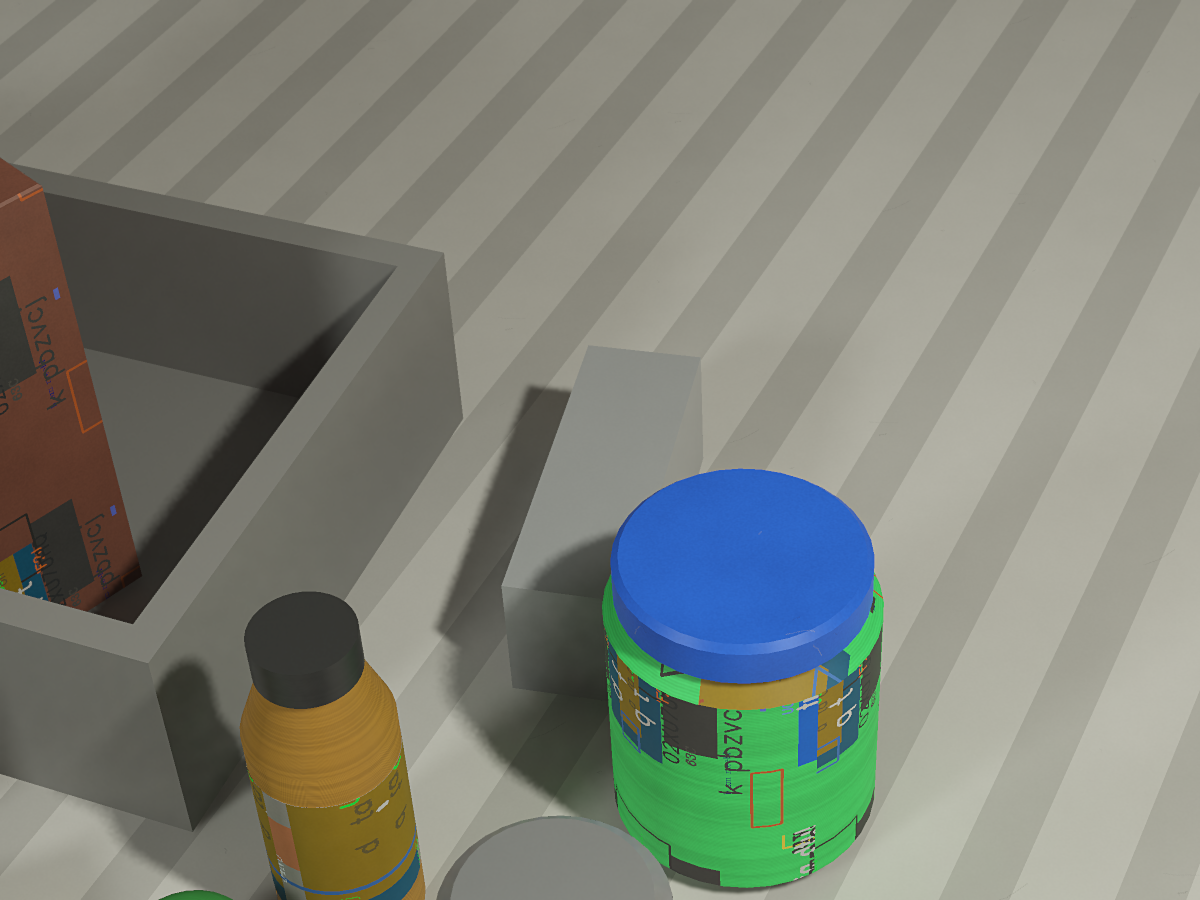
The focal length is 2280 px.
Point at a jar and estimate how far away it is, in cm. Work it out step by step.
Position in the image: (743, 676)
Edge pixels: (743, 469), (743, 887)
Size in pixels = 887 - 469 = 418 px
True size ≈ 12.1 cm
Depth = focal length * true size / size in pixels = 2280 * 12.1 / 418 = 66.0 cm
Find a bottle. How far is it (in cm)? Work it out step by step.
Position in the image: (326, 757)
Edge pixels: (246, 764), (401, 739)
Size in pixels = sqrt((401 - 246)^2 + (764 - 739)^2) = 157 px
True size ≈ 4.2 cm
Depth = focal length * true size / size in pixels = 2280 * 4.2 / 157 = 61.0 cm
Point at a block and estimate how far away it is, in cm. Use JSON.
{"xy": [584, 505], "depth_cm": 72.2}
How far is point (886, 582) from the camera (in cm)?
75.5
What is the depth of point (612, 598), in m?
0.64
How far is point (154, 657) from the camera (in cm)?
64.3
